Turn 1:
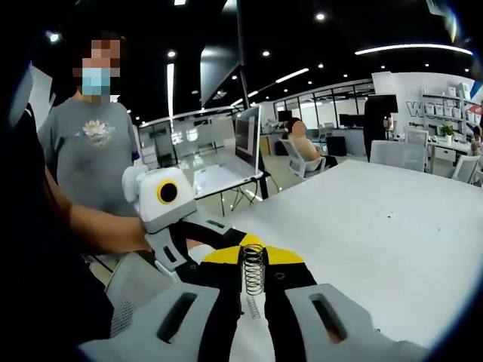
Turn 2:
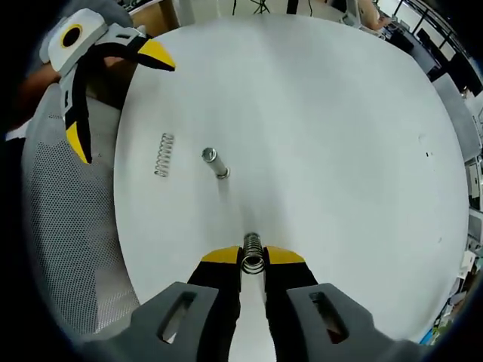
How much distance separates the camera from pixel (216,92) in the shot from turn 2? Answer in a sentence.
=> Pixel (216,92) in the shot from turn 2 sits about 194 mm away.
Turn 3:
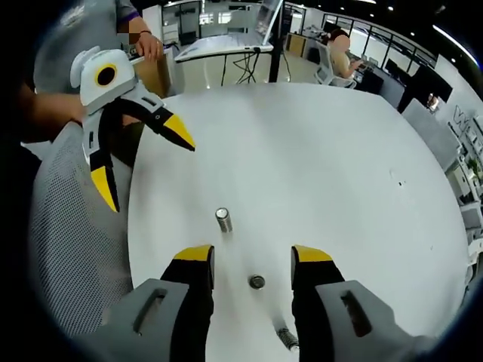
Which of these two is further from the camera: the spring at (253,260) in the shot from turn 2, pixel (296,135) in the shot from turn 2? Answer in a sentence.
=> Pixel (296,135) in the shot from turn 2 is deeper.
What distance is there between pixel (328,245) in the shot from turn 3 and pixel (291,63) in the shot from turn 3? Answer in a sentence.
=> I get 4292 mm.
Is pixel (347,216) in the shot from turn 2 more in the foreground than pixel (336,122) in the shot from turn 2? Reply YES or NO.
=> YES
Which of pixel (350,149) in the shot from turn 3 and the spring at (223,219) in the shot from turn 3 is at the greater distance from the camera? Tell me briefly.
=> Probably pixel (350,149) in the shot from turn 3.
